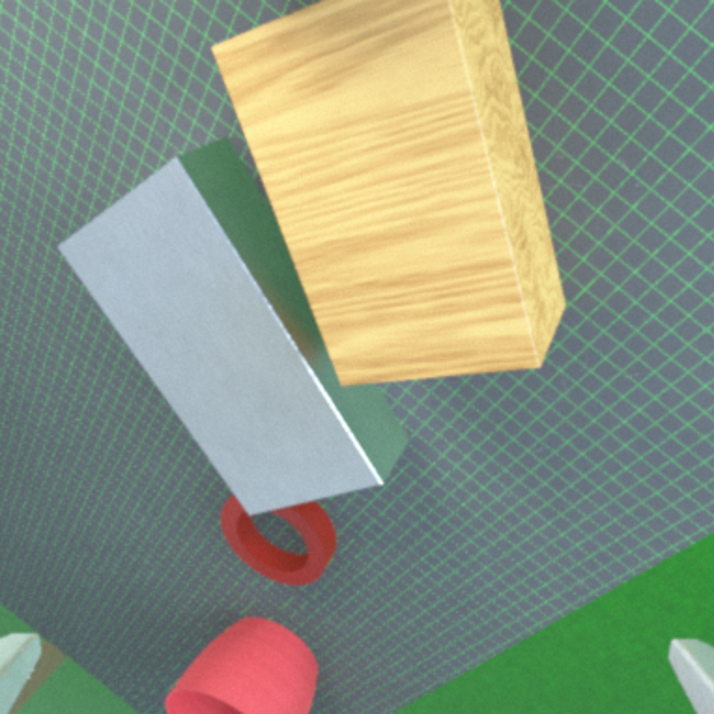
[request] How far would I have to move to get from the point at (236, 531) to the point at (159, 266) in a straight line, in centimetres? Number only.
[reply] 28
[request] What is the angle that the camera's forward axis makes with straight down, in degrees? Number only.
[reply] 39
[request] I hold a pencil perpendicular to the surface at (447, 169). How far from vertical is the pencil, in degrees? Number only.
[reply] 0
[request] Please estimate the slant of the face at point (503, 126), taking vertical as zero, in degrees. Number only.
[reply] 0
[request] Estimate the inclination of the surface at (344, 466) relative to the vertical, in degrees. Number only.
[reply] 90
